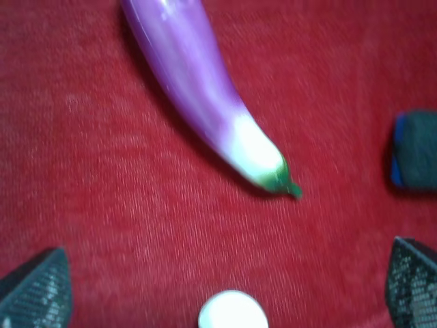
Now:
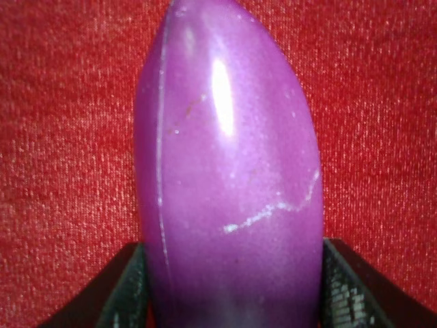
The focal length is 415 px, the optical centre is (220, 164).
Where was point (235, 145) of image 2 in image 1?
out of view
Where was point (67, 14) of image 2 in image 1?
out of view
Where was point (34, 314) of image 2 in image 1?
on the gripper
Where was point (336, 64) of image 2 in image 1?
out of view
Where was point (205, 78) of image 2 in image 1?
out of view
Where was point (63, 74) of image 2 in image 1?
out of view
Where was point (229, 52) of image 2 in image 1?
out of view
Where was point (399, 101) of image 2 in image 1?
out of view
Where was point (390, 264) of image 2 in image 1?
on the gripper
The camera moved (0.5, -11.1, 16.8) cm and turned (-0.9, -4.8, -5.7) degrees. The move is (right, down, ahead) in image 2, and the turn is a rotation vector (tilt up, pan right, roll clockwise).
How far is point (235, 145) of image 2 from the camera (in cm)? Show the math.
Same point in image 1: out of view, so can't triangulate
Depth by eye ≈ 9.3 cm
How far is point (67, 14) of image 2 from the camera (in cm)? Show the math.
Same point in image 1: out of view, so can't triangulate
Depth by eye ≈ 13.9 cm
